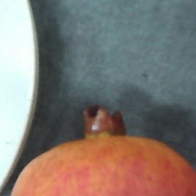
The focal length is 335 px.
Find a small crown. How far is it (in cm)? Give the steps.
Position in the image: (103, 122)
Endpoints: (84, 121), (123, 120)
Size in the image = √((123 - 84)² + (121 - 120)²) = 39 px
Actual size ≈ 1.4 cm
Distance = focal length · actual size / size in the image = 335 · 1.4 / 39 = 12.0 cm
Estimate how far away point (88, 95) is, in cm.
16.7
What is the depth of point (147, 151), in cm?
10.9
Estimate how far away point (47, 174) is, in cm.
10.2
